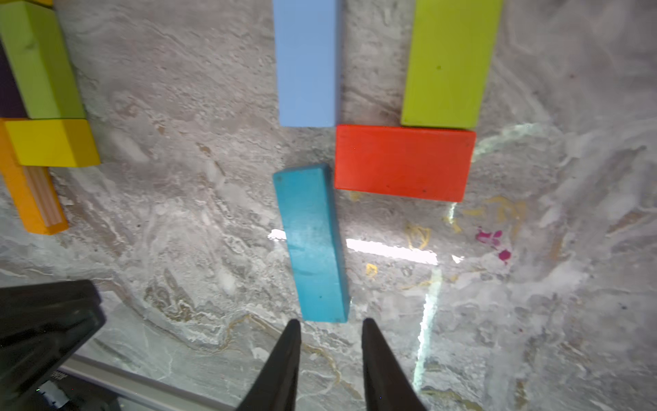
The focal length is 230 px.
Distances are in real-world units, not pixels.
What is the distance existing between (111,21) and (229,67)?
0.082 meters

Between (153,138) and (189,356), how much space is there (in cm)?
18.5

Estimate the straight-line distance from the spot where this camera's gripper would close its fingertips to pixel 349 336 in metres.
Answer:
0.078

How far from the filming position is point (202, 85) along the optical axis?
0.443 feet

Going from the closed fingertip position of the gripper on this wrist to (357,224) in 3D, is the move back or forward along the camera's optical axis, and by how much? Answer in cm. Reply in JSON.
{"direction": "forward", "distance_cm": 4.2}

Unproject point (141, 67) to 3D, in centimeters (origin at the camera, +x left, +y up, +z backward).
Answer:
(11.6, 7.7, -14.2)

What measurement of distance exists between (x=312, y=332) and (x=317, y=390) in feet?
0.178

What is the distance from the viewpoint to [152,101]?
0.480ft

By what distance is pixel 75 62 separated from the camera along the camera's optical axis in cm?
15.2

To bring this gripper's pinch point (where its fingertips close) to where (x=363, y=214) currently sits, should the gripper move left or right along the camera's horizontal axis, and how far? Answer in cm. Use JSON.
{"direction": "right", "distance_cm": 2.0}

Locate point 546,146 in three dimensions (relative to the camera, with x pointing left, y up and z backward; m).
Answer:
(-0.097, 0.023, -0.103)

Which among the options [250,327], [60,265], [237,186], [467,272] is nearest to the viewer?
[467,272]

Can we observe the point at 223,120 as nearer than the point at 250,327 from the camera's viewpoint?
Yes

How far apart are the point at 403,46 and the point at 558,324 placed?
0.157 metres

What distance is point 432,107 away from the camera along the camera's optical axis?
0.317ft

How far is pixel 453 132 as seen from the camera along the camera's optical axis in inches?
3.82

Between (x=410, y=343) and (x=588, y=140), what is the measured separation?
0.135 m

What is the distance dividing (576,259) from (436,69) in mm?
111

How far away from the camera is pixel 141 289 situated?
0.205 m

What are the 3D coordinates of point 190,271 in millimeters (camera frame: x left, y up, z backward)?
(109, -51, -182)

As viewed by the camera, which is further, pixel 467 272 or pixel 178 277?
pixel 178 277

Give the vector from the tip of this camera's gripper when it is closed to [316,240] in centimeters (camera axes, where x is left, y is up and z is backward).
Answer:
(0.7, 3.0, -3.5)

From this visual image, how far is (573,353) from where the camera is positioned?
12.6cm

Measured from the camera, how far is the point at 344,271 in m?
0.144

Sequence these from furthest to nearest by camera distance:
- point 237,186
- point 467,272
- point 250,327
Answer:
point 250,327, point 237,186, point 467,272

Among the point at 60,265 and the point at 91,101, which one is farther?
the point at 60,265

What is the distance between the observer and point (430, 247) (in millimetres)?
129
